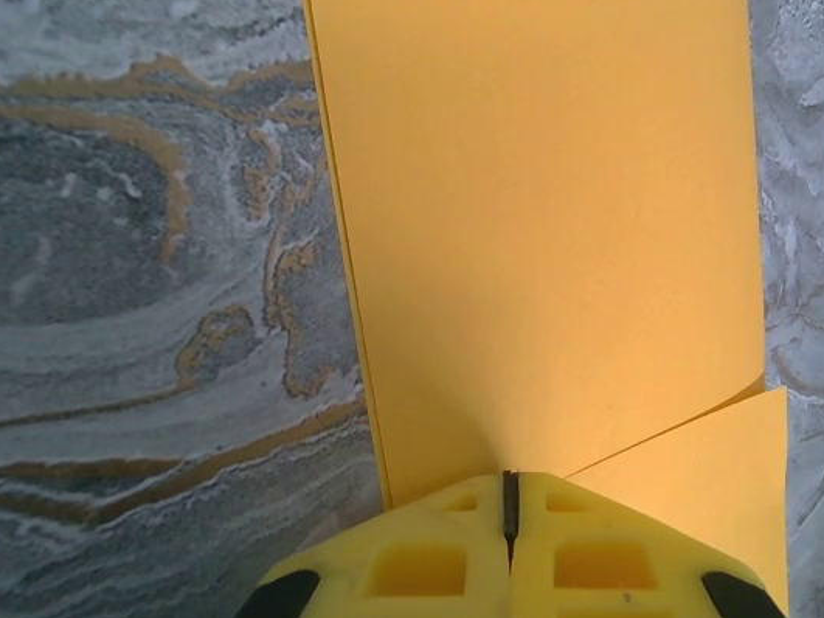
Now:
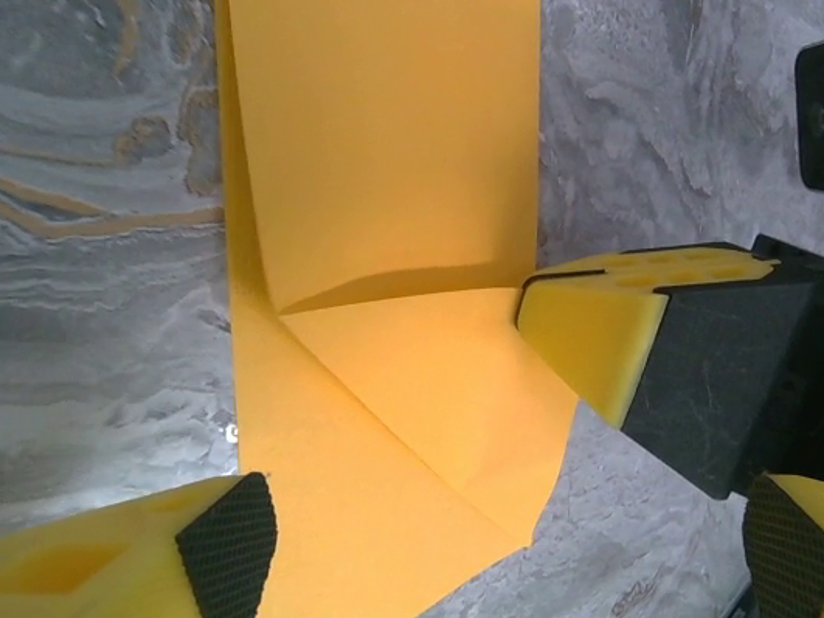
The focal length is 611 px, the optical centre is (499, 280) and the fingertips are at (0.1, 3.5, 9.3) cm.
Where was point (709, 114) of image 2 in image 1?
out of view
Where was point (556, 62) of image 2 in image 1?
[760, 70]
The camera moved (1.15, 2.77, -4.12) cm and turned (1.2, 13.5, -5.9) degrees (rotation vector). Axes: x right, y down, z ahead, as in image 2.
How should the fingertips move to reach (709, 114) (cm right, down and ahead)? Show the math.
In image 1: out of view, so can't triangulate
Estimated depth ≈ 28.1 cm
Right of the camera = (x - centre x) · depth / focal length = (709 - 499) · 28.1 / 611 = 9.7 cm
Down from the camera = (y - centre y) · depth / focal length = (114 - 280) · 28.1 / 611 = -7.6 cm
Offset = (right, down, depth) - fingertips = (9.7, -7.6, 28.1) - (0.1, 3.5, 9.3) = (9.6, -11.1, 18.8) cm
If I closed now, would that point be between the fingertips? no
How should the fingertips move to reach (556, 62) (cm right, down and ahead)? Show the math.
In image 1: (760, 70)
Lens distortion: small
Without the rotation = (760, 70) rotated by (-1.2, -13.5, 5.9) degrees = (619, 117)
Disparity in x = 619 - 556 = 63 px
Pixels from centre = 619 - 499 = 120 px
Depth = (focal length · move right - pixels from centre · move ahead) / disparity = (611 · 1.15 - 120 · (-4.12)) / 63 = (702.65 - (-494.4)) / 63 = 1197.05 / 63 = 19.0 cm
Right of the camera = (x - centre x) · depth / focal length = (556 - 499) · 19.0 / 611 = 1.8 cm
Down from the camera = (y - centre y) · depth / focal length = (62 - 280) · 19.0 / 611 = -6.8 cm
Offset = (right, down, depth) - fingertips = (1.8, -6.8, 19.0) - (0.1, 3.5, 9.3) = (1.7, -10.3, 9.7) cm
If I closed now, would that point be between the fingertips? no
